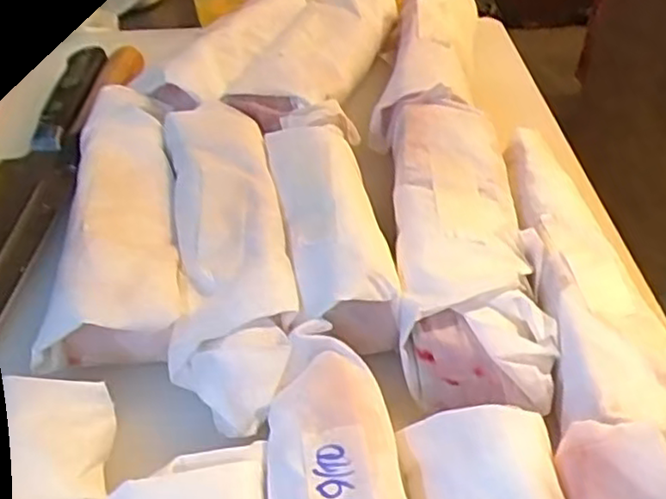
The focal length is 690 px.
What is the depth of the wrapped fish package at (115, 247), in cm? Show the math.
Endpoints: (126, 86), (59, 369)
True size ≈ 15.5 cm
Size in the image = √((126 − 59)² + (369 − 86)²) = 291 px
Distance from the camera = focal length × true size / size in the image = 690 × 15.5 / 291 = 36.8 cm
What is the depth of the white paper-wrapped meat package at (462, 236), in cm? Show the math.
Endpoints: (466, 106), (481, 405)
True size ≈ 15.4 cm
Size in the image = √((481 − 466)² + (405 − 106)²) = 299 px
Distance from the camera = focal length × true size / size in the image = 690 × 15.4 / 299 = 35.5 cm
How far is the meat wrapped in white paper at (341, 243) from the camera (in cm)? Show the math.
Endpoints: (311, 104), (363, 355)
True size ≈ 13.5 cm
Size in the image = √((363 − 311)² + (355 − 104)²) = 256 px
Distance from the camera = focal length × true size / size in the image = 690 × 13.5 / 256 = 36.4 cm
